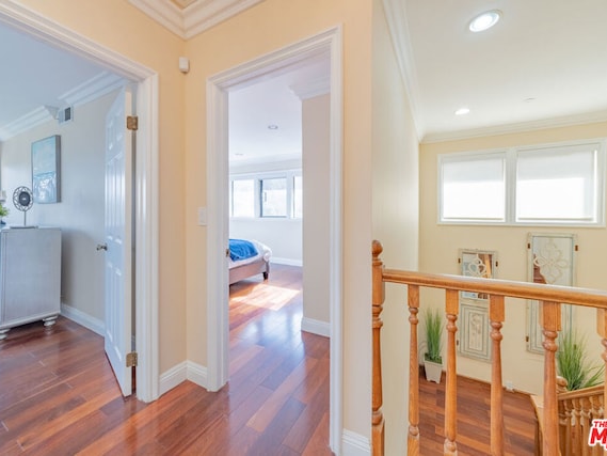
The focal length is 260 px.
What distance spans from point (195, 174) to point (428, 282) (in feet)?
5.04

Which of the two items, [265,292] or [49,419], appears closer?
[49,419]

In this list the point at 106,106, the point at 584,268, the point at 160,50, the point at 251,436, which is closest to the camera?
the point at 251,436

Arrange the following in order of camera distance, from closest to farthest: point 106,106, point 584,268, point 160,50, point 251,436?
point 251,436, point 160,50, point 106,106, point 584,268

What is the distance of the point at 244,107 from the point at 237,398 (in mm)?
3045

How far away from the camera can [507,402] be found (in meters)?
3.24

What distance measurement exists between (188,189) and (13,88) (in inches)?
93.1

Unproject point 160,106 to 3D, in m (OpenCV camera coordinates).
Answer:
(-0.91, -0.77, 1.66)

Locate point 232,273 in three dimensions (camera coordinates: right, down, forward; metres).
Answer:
(-1.09, 0.70, 4.01)

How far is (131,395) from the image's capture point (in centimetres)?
167

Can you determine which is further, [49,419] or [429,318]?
[429,318]

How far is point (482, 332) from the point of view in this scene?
3917 mm

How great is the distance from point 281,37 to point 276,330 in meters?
2.44

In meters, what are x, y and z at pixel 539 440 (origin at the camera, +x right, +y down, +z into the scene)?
(1.76, 1.58, 2.01)

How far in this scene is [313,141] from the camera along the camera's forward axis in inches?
104

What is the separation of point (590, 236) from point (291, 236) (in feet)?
15.6

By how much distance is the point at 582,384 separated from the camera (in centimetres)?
298

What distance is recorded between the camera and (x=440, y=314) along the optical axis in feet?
12.8

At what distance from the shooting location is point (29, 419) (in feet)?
4.83

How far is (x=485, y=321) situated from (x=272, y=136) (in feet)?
14.2

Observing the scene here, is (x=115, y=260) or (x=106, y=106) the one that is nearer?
(x=115, y=260)

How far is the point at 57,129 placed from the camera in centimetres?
291

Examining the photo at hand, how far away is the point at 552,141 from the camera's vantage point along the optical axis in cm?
347
